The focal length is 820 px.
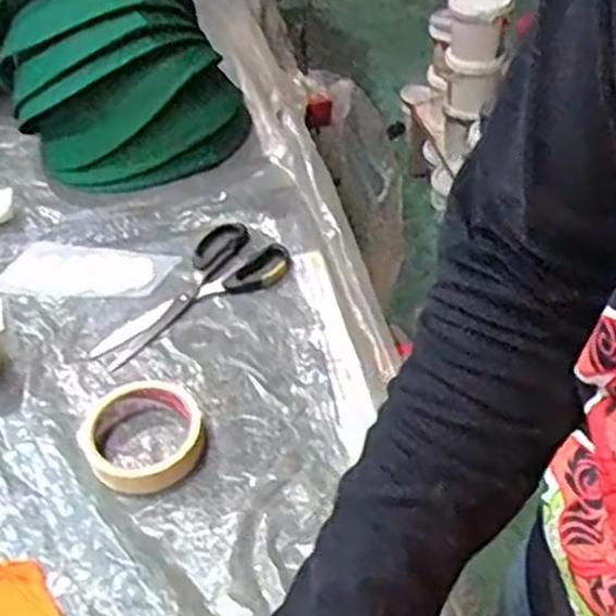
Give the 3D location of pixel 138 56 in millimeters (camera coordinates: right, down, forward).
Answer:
(-179, -264, 869)

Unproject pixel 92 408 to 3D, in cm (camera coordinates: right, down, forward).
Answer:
(-17.8, 8.3, 66.4)

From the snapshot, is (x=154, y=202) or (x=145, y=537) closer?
(x=145, y=537)

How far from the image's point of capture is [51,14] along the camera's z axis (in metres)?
0.872

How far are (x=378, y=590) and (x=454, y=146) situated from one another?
5.565 ft

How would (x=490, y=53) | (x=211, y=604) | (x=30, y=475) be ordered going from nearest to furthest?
(x=211, y=604) → (x=30, y=475) → (x=490, y=53)

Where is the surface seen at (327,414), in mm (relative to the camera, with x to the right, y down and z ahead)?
(16, 85, 652)

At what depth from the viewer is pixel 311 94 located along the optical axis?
3.390 ft

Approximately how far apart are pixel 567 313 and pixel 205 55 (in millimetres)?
641

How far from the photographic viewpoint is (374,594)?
0.379 metres

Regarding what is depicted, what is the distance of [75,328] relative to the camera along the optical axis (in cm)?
75.1

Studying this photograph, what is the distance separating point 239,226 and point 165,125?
0.154 meters

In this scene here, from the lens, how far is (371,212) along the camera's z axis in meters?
1.164

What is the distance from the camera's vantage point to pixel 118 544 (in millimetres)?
579

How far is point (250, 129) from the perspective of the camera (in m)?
0.955

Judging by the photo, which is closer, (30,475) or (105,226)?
(30,475)

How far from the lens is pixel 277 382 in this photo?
0.685 meters

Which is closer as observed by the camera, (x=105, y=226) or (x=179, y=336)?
(x=179, y=336)

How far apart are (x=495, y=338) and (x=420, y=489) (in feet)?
0.266

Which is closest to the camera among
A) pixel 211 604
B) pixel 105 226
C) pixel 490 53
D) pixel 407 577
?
pixel 407 577

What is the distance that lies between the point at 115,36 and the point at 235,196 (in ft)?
0.681

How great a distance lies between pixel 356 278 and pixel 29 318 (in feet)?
1.013

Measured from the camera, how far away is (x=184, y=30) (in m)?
0.906
